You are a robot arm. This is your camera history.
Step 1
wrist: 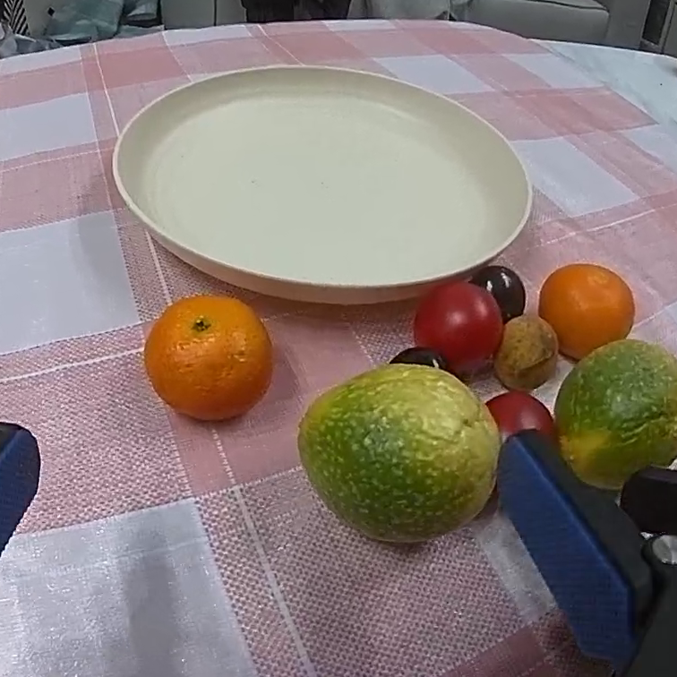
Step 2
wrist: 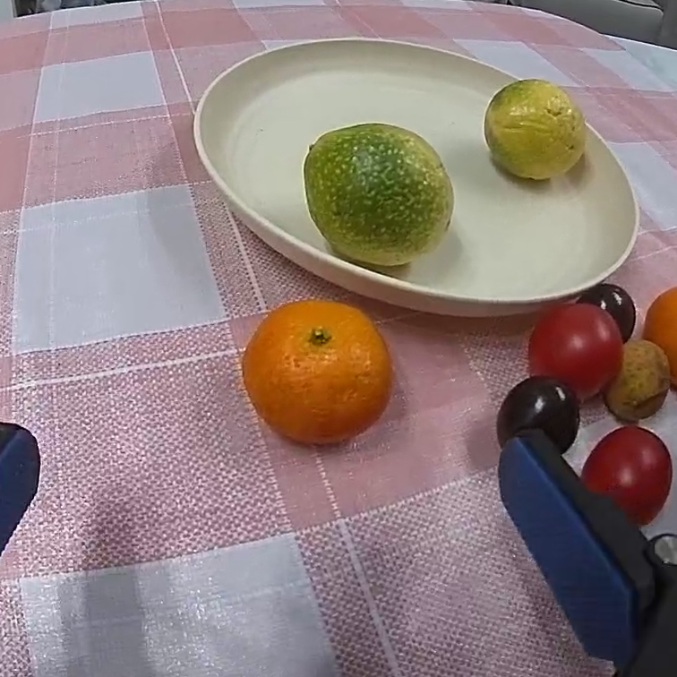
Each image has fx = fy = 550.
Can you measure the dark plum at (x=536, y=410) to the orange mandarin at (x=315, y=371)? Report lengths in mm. 65 mm
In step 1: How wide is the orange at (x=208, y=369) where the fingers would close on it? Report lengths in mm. Probably around 39 mm.
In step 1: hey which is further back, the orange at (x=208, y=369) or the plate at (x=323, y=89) The farther one is the plate.
